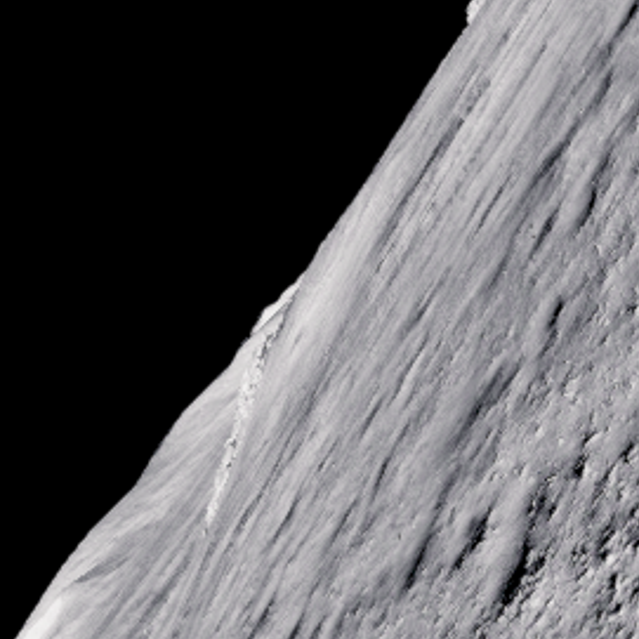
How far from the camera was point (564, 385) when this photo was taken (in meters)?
6.13

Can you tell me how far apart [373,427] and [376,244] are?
14.0 meters

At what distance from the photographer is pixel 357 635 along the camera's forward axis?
7.84 metres

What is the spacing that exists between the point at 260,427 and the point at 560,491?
25.8 m

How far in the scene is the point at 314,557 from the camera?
11.6 metres

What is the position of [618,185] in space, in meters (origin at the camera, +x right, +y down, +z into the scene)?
(2.87, -1.24, 7.39)

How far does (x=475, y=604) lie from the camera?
18.4ft

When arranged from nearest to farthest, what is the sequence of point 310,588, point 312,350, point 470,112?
point 310,588, point 470,112, point 312,350

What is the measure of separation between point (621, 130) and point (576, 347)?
306 cm

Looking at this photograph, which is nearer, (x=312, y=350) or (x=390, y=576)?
(x=390, y=576)

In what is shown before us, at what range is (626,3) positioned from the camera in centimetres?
1109

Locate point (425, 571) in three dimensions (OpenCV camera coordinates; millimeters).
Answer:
(1010, 2405, 6909)

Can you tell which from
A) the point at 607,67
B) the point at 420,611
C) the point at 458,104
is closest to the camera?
the point at 420,611

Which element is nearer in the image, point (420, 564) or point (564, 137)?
point (420, 564)

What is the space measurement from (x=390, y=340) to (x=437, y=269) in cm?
179

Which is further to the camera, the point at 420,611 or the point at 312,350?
the point at 312,350

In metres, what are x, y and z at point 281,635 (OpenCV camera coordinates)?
(-0.57, 4.88, 11.12)

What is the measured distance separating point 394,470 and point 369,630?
2607 millimetres

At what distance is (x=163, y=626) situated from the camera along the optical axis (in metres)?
33.8

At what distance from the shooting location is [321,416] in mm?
18746

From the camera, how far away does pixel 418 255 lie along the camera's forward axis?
1721 centimetres

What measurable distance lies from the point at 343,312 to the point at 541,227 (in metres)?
15.8

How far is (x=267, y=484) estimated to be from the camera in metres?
22.1
